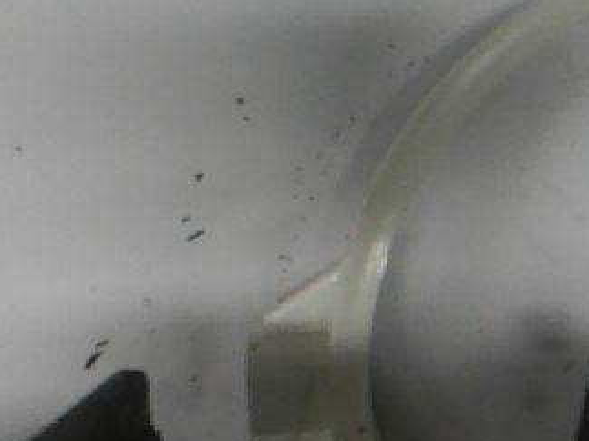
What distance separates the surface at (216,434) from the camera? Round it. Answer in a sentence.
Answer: The estimated depth of the surface at (216,434) from the camera is 0.15 metres.
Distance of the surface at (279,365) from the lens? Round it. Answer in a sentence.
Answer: From the lens, the surface at (279,365) is about 0.14 metres away.
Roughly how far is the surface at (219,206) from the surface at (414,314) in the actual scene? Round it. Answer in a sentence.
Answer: distance from the surface at (219,206) to the surface at (414,314) is roughly 0.04 metres
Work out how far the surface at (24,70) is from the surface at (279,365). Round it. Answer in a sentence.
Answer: The vector from the surface at (24,70) to the surface at (279,365) has a length of 0.06 metres.
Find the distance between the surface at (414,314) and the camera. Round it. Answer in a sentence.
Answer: The distance from the camera to the surface at (414,314) is 0.14 metres.
